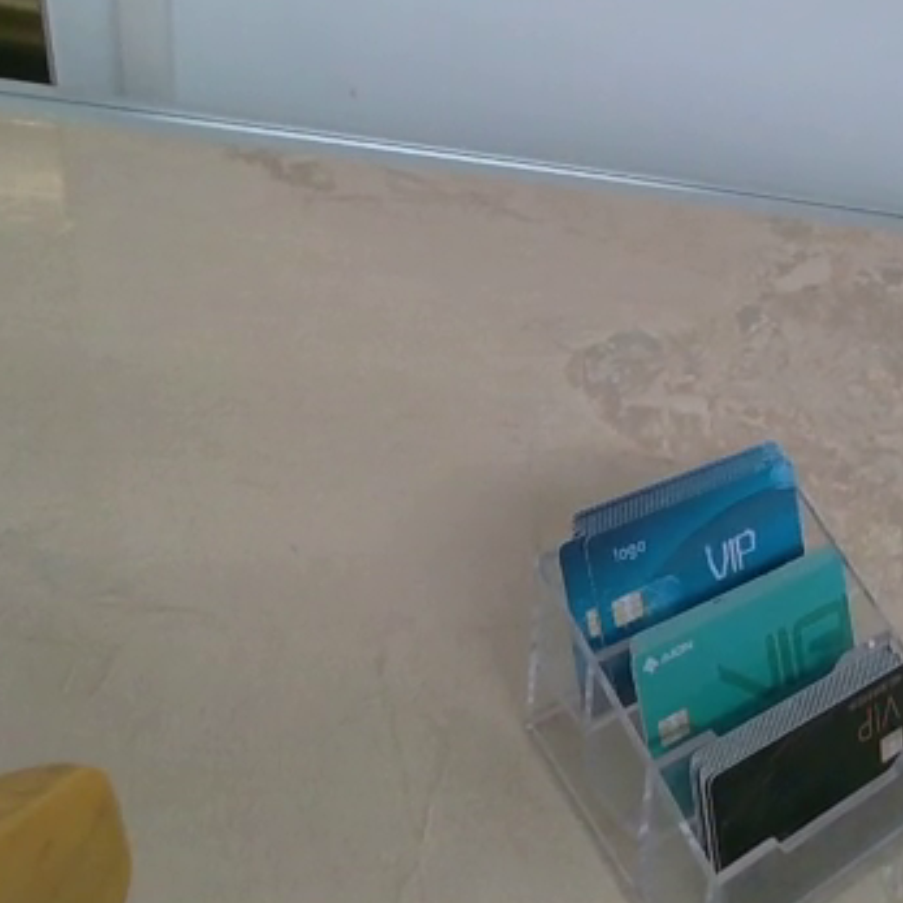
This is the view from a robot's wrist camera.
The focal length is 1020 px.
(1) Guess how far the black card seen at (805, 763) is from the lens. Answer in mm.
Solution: Approx. 298 millimeters
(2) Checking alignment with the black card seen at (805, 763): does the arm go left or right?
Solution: Right
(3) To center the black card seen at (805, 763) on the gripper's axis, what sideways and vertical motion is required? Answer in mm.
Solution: 57 millimeters right / 148 millimeters down
